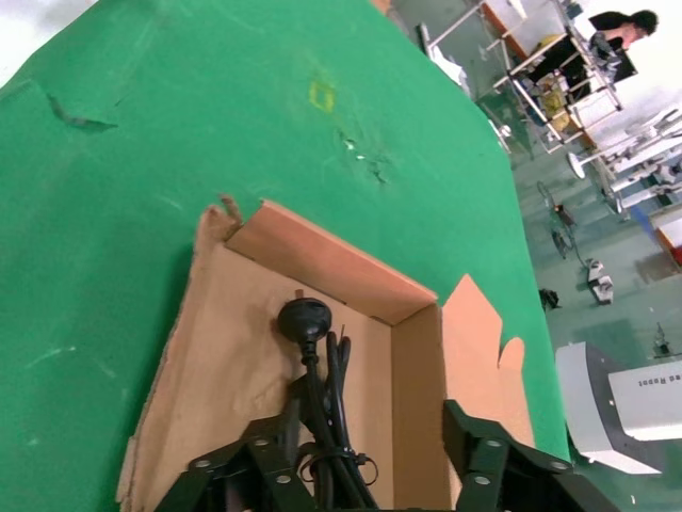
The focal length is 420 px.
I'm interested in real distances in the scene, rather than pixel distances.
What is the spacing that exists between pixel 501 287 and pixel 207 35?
0.454 metres

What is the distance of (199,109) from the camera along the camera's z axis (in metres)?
0.330

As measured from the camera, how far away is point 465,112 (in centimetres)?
73.7

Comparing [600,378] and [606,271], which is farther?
[606,271]

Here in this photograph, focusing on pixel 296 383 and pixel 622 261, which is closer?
pixel 296 383

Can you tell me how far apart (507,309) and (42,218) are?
51.0cm

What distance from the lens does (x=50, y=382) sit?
0.199m

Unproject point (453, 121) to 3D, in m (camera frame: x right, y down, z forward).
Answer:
(0.181, -0.226, 0.686)

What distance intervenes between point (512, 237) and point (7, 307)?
0.632 metres

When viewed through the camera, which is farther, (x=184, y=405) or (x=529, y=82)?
(x=529, y=82)

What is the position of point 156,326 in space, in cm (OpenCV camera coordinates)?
(-10.9, 4.0, 24.3)

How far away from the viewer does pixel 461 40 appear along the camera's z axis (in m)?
3.809

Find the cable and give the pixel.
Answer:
(336,386)

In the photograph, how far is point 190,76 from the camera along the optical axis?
1.105 ft

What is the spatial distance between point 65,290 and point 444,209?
17.08 inches

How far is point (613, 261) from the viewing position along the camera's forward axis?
4193mm

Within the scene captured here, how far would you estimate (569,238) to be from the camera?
3.575 m

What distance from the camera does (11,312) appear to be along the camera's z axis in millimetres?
199
